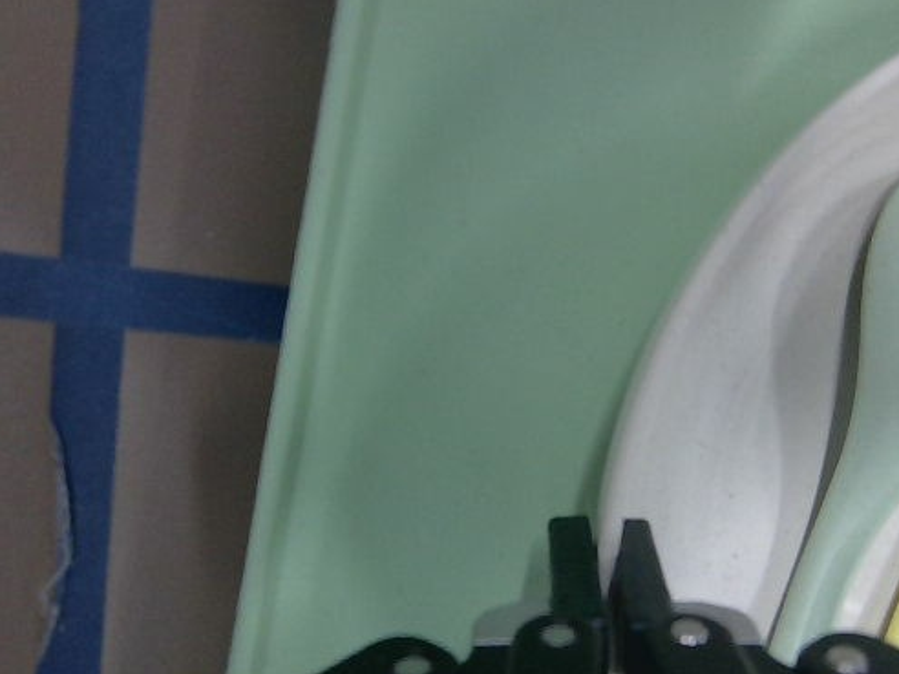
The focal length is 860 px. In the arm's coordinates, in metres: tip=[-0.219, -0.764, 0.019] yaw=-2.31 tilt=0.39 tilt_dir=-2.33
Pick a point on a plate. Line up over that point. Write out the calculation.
Plate: pixel (726, 426)
Where the gripper would land: (601, 577)
Error right in the image ≈ 0.032 m
Error up in the image ≈ 0.023 m
Image right, in the arm's axes = (cos(yaw), sin(yaw)) = (cos(-2.31), sin(-2.31)) = (-0.674, -0.739)
Image up, in the arm's axes = (-sin(yaw), cos(yaw)) = (0.739, -0.674)
Move = error right · image right + error up · image up = 0.032 · (-0.674, -0.739) + 0.023 · (0.739, -0.674) = (-0.005, -0.039) m
Target = tip + move = (-0.219, -0.764) + (-0.005, -0.039) = (-0.224, -0.803) m
Distance to move = √((-0.005)² + (-0.039)²) = 0.039 m
Already lined up (within 0.02 m)? 0.039 ≥ 0.02, so no
